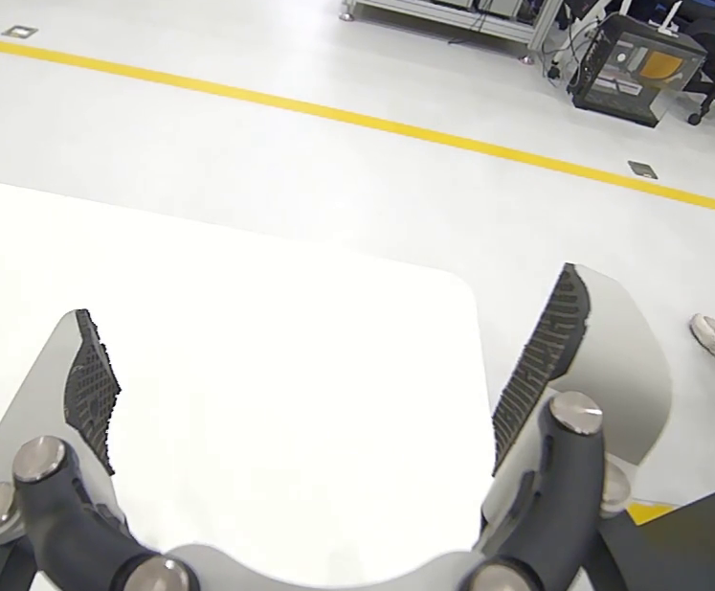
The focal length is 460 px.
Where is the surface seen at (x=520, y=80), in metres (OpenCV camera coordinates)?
(0.879, -1.172, 2.497)

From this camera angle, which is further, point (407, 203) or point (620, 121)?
point (620, 121)

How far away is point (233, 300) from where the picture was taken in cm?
38.6

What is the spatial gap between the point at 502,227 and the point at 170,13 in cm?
203.5

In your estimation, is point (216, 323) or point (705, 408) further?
point (705, 408)

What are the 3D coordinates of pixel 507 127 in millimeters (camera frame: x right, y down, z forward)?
(677, -765, 2104)

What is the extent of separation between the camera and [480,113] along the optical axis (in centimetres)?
214.3

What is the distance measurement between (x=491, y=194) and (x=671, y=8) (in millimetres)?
1665

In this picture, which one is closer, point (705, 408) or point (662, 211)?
point (705, 408)

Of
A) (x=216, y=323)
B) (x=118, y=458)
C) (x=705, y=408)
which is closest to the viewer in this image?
(x=118, y=458)

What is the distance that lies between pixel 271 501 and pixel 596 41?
2752mm

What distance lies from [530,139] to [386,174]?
2.709 ft

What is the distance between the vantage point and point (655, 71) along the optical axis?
2.30 m

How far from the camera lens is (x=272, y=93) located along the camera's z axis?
1.92 meters

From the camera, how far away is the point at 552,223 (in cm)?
167.7

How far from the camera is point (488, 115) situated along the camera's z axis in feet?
7.08

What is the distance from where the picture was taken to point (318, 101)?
6.387 ft

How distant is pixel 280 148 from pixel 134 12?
1.36 metres

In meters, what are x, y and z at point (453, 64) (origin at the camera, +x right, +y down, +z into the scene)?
(0.505, -1.251, 2.471)

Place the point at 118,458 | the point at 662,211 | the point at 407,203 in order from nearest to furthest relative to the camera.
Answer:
the point at 118,458
the point at 407,203
the point at 662,211

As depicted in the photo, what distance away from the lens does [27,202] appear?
409 millimetres

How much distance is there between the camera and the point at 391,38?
2.55m

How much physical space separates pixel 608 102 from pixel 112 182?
7.897ft
